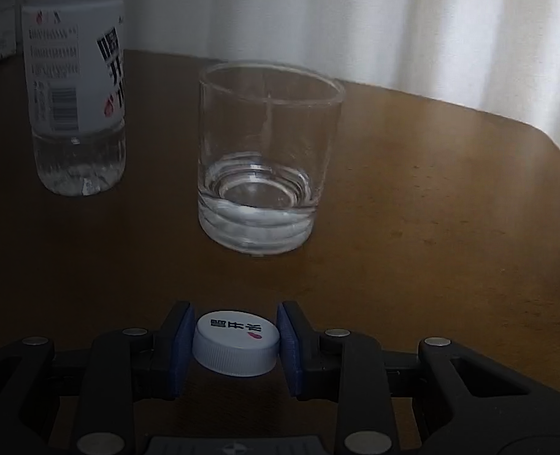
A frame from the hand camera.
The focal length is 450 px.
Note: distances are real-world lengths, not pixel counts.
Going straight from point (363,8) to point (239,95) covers 0.431 metres.
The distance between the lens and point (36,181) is 0.272 metres.
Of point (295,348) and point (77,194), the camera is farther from point (77,194).
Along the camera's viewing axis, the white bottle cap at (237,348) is 0.114 metres out.
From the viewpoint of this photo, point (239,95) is 0.196 metres away.
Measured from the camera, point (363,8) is 0.542 metres away.
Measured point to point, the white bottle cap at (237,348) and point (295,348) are 0.017 metres apart.
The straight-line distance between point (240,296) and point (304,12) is 0.472 metres.
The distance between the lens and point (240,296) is 0.212 metres.
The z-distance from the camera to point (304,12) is 0.561 metres.
